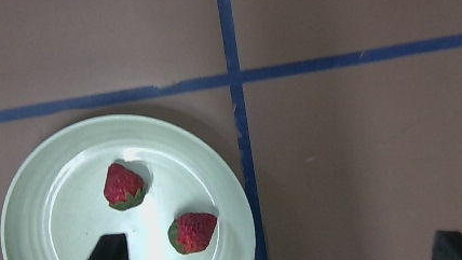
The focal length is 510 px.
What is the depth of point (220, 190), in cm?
39.5
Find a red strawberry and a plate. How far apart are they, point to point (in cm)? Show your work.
Red strawberry: pixel (189, 233), depth ≈ 38.4 cm
Plate: pixel (55, 216), depth ≈ 40.5 cm
Offset in the image plane ≈ 11.0 cm
Depth offset = 40.5 - 38.4 = 2.1 cm
Straight-line distance = √(offset in the image plane² + depth offset²) = √(11.0² + 2.1²) = 11.2 cm
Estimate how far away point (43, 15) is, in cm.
37.9
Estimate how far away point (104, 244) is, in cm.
13.6
